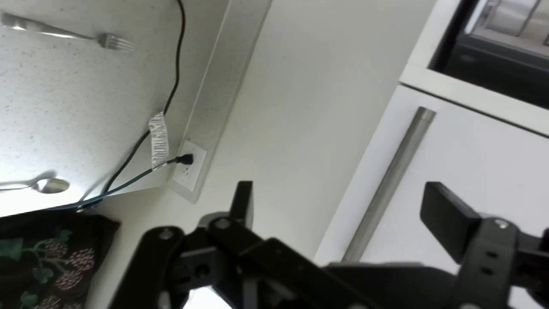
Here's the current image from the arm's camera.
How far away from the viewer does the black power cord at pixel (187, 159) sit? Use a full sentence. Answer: Looking through the camera, the black power cord at pixel (187, 159) is about 83.9 centimeters away.
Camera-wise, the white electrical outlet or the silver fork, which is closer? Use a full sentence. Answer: Looking at the white electrical outlet and the silver fork, the camera sits closer to the silver fork.
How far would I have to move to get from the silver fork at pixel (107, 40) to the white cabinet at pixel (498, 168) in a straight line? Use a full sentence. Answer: The distance of the silver fork at pixel (107, 40) from the white cabinet at pixel (498, 168) is about 60.3 centimeters.
